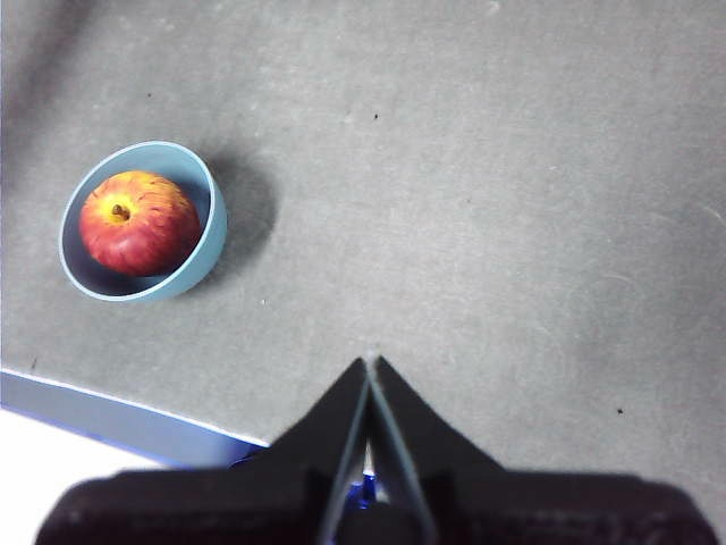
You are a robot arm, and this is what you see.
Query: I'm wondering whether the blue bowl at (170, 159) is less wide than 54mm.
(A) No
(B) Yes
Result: (A) No
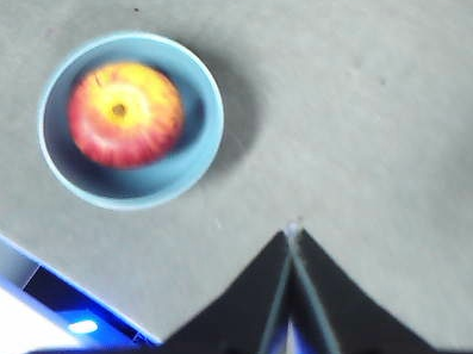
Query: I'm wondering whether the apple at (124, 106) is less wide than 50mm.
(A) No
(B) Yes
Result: (A) No
